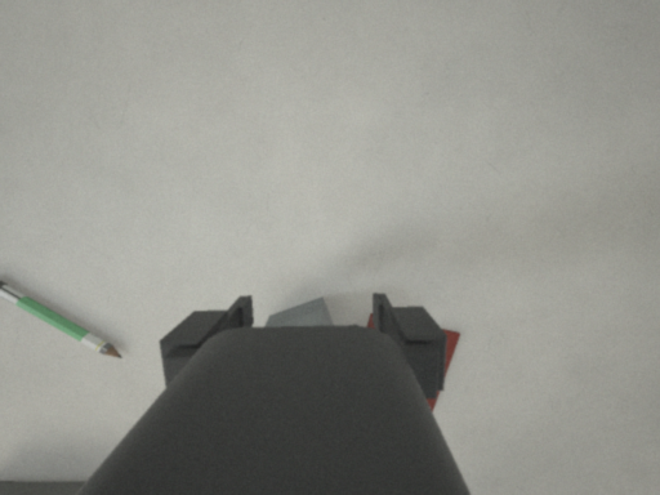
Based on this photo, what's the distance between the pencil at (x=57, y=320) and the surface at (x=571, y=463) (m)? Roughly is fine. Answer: About 0.41 m, straight-line.
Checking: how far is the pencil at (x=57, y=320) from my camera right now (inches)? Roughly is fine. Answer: 8 in or so.
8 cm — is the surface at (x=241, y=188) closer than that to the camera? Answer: Nope
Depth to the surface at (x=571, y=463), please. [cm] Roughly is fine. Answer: Looks like 23 cm.
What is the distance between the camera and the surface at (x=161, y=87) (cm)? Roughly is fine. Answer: 17 cm, roughly.
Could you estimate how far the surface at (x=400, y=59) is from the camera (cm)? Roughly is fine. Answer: That's 17 cm.
